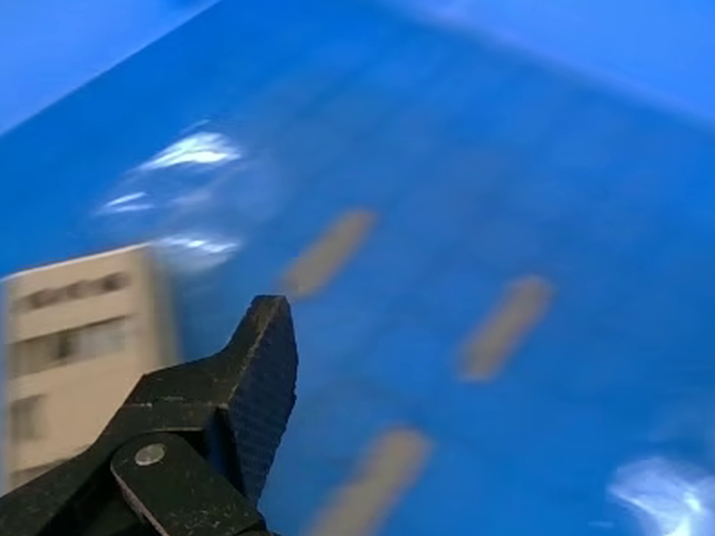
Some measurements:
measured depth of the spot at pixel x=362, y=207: 318 mm
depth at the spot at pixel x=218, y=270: 302 mm
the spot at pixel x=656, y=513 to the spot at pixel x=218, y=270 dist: 175 mm
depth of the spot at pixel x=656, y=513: 222 mm
